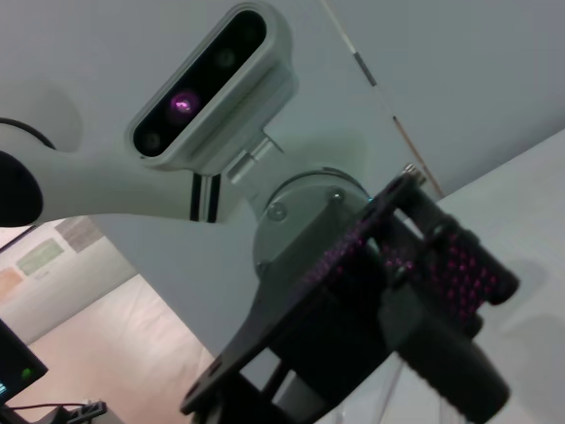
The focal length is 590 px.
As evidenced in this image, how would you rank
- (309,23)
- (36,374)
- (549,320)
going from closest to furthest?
(549,320) < (309,23) < (36,374)

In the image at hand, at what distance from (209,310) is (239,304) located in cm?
3.8

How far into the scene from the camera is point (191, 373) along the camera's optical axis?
198.5 centimetres

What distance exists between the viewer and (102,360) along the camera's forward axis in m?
2.500

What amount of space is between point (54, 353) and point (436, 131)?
2661 mm

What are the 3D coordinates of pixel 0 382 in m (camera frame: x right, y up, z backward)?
(-0.441, -0.267, -0.938)

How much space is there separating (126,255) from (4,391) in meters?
0.428

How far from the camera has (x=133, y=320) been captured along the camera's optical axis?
2678mm

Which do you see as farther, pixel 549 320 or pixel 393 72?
pixel 393 72

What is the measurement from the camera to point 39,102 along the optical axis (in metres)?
0.609

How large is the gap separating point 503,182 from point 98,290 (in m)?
3.085

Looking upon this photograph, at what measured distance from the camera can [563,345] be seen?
409mm

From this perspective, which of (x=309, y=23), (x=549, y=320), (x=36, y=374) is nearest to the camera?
(x=549, y=320)

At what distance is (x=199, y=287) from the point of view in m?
0.710

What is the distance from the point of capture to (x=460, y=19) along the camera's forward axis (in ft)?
1.940

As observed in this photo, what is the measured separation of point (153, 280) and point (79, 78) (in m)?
0.247

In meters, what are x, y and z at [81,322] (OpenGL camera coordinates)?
(-1.028, -0.565, -3.048)

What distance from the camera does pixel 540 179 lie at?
60.2 cm

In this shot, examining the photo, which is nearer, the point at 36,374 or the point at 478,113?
the point at 478,113

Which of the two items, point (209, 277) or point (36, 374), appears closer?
point (209, 277)

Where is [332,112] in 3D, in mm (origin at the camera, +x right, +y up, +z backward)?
(53, 107, -624)

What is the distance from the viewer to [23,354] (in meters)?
0.954

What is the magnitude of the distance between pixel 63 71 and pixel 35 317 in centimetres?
288.4
